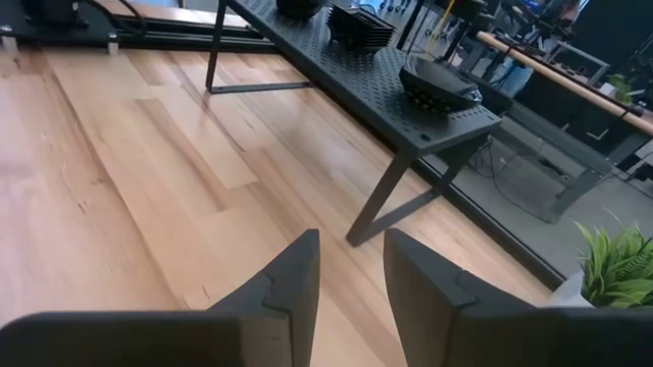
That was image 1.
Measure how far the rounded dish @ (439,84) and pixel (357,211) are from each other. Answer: 167 mm
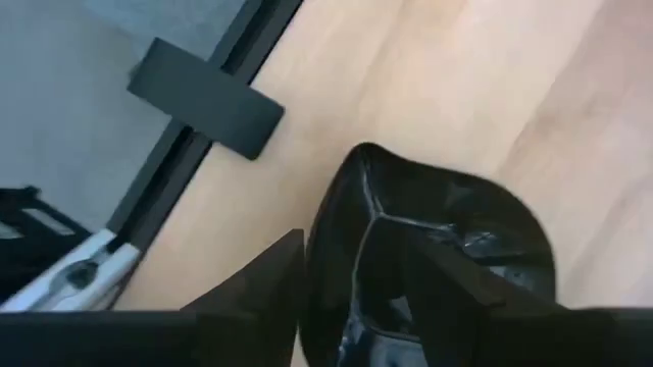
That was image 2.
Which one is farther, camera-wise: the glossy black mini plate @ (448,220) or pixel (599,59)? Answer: pixel (599,59)
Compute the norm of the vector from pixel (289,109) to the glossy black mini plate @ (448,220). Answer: 74 mm
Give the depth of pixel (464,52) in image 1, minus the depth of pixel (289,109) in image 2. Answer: 2587 mm
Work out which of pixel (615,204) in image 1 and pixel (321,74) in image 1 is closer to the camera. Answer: pixel (321,74) in image 1
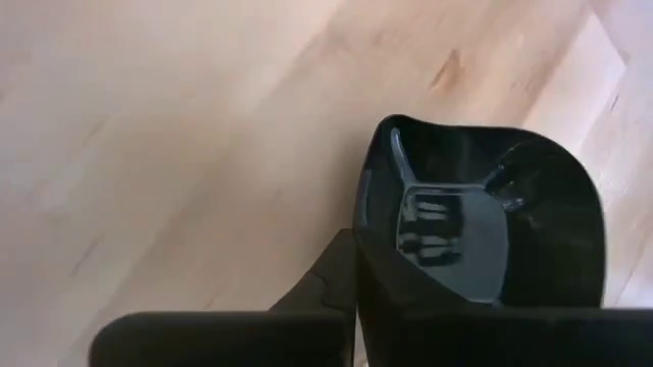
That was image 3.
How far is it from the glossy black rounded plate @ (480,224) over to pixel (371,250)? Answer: 64 mm
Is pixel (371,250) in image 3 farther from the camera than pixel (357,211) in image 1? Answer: no
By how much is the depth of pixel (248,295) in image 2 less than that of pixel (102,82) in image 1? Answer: 346 mm
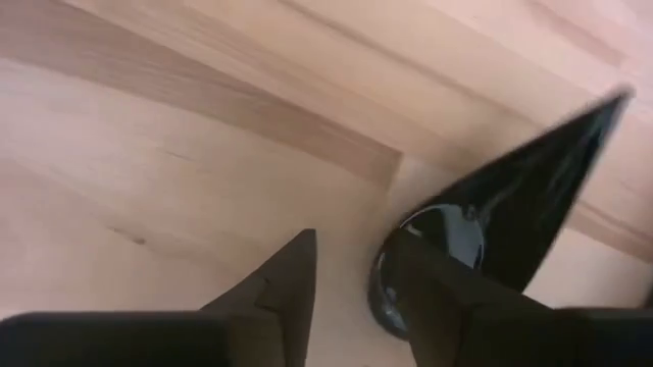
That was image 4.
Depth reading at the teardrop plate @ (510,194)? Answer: 90 mm
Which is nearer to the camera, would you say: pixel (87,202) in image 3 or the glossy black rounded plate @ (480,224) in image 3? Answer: pixel (87,202) in image 3
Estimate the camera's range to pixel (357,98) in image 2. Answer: 134 mm
